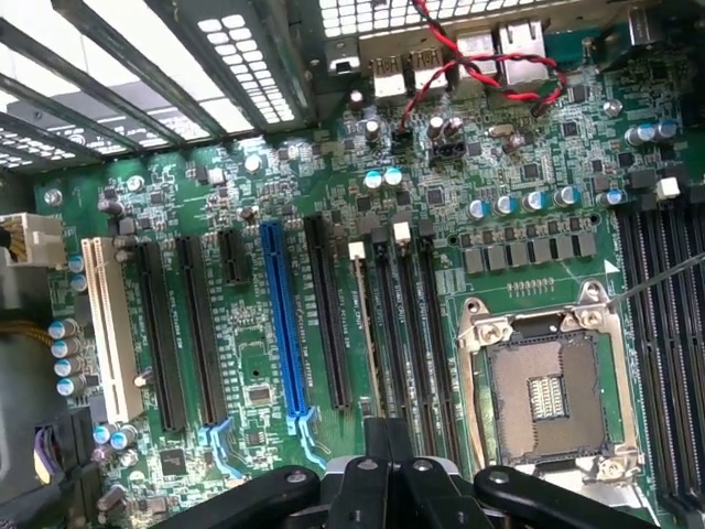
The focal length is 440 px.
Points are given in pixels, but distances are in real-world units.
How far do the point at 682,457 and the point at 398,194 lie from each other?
0.18m

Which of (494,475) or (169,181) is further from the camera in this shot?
(169,181)

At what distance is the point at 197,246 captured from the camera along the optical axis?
207 millimetres

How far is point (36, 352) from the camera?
0.670ft

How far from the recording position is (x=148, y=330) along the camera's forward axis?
0.661 ft

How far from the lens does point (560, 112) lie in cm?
20.2

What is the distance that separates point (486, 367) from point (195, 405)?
14.1 centimetres

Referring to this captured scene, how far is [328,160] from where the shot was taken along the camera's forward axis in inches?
8.14

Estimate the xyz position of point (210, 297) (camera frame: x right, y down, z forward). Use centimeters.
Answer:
(-6.8, 1.3, 21.0)

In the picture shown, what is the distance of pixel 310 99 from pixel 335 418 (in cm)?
14.7

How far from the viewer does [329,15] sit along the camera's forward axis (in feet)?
0.50

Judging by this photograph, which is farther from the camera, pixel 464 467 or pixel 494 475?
pixel 464 467

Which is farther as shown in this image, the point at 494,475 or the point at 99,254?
the point at 99,254

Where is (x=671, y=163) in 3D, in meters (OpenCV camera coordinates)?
(0.149, -0.049, 0.199)

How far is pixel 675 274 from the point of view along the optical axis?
0.20 m

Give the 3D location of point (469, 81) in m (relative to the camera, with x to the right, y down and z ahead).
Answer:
(0.050, -0.080, 0.183)

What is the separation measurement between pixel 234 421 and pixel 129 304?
0.250 feet

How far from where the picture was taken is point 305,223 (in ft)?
0.65

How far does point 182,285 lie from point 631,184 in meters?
0.21

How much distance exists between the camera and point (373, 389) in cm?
20.6

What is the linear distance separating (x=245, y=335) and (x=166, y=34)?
13.3cm
